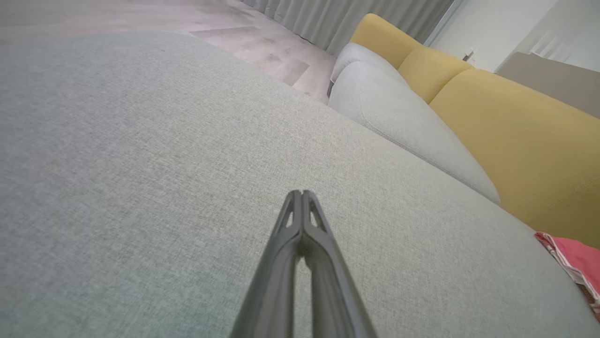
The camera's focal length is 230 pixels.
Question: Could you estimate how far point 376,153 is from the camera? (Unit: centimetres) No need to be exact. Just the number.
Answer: 34

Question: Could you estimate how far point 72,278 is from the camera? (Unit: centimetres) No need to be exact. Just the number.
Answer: 11

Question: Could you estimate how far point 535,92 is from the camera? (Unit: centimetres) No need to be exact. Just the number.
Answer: 89

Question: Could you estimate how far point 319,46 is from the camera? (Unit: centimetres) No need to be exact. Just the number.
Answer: 334

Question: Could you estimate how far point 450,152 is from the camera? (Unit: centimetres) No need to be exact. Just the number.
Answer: 70

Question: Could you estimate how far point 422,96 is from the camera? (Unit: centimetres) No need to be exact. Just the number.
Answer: 170

